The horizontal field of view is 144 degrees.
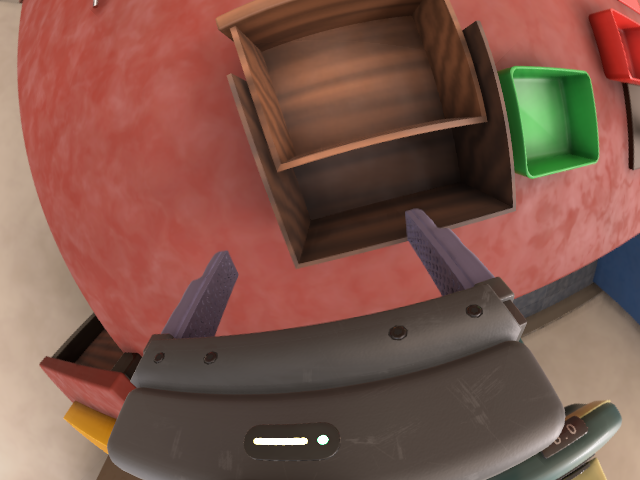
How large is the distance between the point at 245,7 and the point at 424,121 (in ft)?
0.558

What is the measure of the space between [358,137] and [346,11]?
0.110 metres

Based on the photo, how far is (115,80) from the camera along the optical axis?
0.189m

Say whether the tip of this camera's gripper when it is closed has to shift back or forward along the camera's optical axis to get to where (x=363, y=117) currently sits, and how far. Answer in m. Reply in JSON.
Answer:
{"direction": "forward", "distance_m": 0.046}

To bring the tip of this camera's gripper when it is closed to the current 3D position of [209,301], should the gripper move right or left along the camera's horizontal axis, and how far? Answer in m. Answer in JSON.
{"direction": "left", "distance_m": 0.054}

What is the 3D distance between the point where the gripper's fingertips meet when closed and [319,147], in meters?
0.102

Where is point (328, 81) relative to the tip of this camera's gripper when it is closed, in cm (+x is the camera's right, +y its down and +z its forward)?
(0.9, -13.8, 3.5)

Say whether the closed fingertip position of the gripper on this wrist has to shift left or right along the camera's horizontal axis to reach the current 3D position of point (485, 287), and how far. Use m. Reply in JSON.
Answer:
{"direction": "right", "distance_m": 0.048}

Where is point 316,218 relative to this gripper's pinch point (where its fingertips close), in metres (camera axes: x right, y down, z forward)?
(-0.001, -0.024, 0.091)

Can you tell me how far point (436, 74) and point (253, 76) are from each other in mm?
151

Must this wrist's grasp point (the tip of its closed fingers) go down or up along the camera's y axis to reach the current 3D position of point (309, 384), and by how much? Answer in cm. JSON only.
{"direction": "down", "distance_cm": 2.9}

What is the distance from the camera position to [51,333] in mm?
854

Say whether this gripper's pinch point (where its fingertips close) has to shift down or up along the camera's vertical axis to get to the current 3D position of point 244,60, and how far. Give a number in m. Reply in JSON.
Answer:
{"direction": "up", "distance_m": 0.117}

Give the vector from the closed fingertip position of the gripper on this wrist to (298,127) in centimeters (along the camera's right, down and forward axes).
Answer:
(-1.7, -10.1, 5.3)

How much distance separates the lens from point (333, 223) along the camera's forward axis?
217 millimetres

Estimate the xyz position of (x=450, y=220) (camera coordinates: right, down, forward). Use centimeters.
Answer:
(8.7, -1.3, 15.4)

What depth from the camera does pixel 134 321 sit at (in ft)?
1.106

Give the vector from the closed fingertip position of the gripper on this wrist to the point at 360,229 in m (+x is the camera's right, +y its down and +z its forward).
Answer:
(0.032, -0.011, 0.034)

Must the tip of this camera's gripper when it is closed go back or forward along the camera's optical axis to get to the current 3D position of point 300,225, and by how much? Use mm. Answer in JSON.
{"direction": "forward", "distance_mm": 45}

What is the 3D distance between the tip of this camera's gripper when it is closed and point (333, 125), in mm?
114
